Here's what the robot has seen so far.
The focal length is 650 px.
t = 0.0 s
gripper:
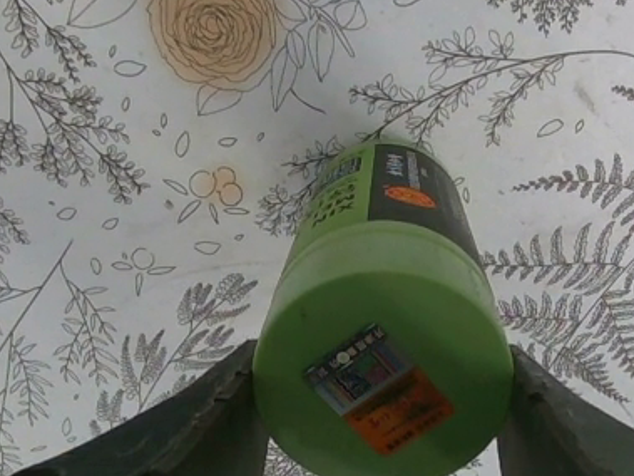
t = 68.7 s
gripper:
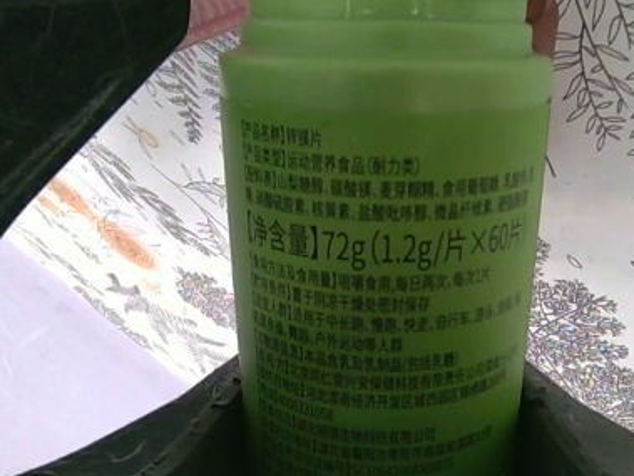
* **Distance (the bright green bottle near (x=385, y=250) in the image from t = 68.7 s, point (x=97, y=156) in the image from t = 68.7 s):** 9.8 inches
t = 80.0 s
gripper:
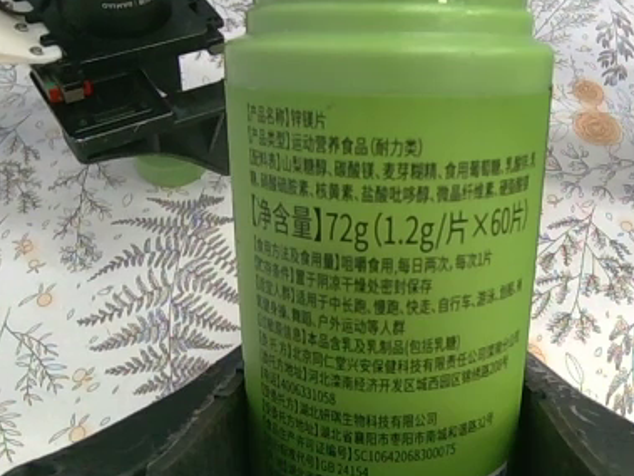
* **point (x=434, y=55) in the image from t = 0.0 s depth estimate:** 7.9 inches
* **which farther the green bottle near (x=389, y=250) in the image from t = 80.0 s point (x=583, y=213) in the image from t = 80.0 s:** point (x=583, y=213) in the image from t = 80.0 s
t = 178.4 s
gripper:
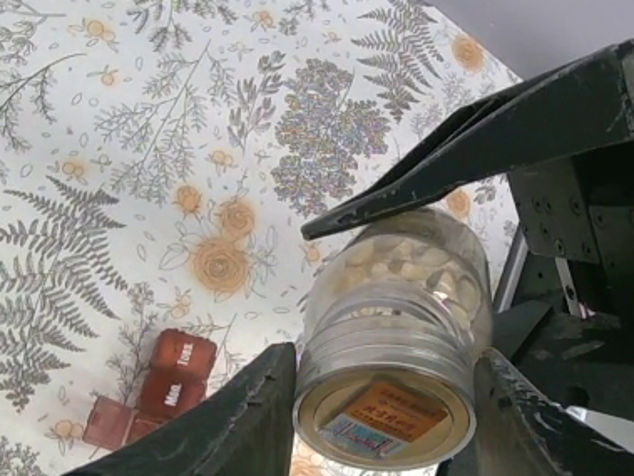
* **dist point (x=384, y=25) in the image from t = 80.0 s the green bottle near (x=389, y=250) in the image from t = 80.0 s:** 1.1 inches
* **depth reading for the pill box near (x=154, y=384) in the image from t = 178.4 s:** 17.1 inches
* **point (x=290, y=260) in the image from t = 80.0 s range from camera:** 3.6 inches
